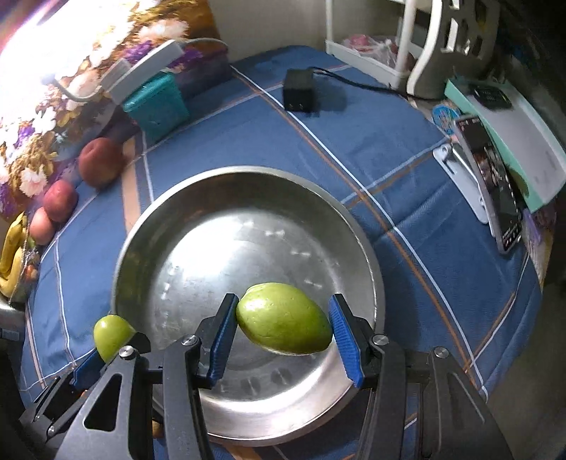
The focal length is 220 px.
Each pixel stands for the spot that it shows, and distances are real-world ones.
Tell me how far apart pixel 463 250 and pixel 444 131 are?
191 mm

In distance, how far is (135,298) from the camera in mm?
172

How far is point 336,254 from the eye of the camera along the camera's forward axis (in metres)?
0.174

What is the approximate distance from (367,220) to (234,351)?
0.544ft

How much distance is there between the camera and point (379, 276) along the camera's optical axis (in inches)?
5.59

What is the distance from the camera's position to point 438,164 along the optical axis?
0.204 meters

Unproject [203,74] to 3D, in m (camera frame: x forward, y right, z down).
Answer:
(0.268, -0.133, -0.287)

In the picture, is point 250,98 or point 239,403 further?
point 250,98

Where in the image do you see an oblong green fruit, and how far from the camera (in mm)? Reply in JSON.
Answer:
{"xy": [283, 318], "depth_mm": 96}

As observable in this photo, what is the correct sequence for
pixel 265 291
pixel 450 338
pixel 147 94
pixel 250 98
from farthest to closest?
pixel 250 98 > pixel 147 94 > pixel 450 338 > pixel 265 291

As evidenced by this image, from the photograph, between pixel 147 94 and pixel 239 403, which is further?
pixel 147 94

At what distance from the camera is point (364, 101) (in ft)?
0.816

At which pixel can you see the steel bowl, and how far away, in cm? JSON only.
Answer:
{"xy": [367, 255], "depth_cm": 14.8}

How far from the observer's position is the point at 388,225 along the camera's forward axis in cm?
18.6

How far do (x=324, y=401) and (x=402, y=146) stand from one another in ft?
0.901

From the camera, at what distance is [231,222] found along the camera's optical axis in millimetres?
202

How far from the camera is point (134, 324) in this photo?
0.532 ft

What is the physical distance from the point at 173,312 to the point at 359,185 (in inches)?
8.60

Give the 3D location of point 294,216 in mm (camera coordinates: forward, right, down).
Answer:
(190, 11, -24)
